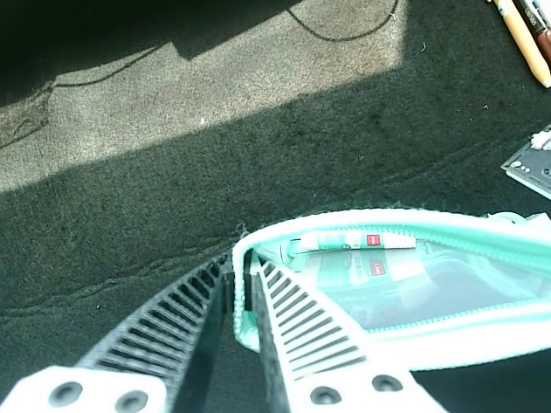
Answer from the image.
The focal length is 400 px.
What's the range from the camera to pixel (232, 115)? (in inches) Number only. 10.7
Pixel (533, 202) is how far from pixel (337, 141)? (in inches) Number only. 5.5
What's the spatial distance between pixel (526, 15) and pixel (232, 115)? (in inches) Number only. 8.0
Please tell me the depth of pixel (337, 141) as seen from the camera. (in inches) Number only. 10.7
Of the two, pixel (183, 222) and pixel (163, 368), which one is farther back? pixel (183, 222)
